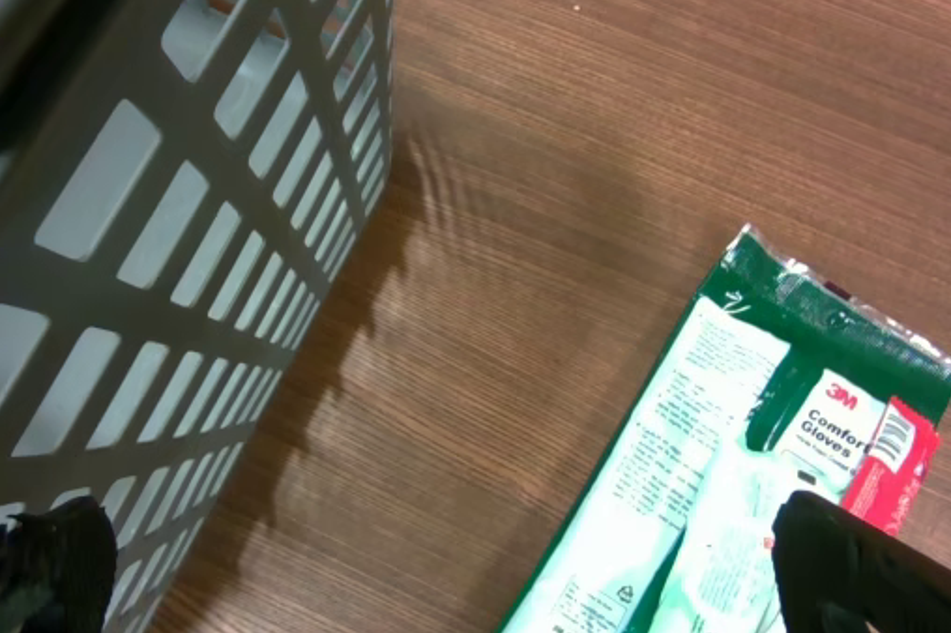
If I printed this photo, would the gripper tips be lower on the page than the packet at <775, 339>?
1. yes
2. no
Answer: 1.
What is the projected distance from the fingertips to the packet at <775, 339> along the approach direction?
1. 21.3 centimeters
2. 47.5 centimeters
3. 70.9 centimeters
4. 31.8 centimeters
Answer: 1.
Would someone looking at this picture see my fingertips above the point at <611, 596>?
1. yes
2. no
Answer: 1.
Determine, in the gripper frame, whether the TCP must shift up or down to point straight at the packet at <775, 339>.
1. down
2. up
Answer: 1.
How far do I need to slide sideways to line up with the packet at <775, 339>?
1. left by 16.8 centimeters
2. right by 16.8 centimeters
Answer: 2.
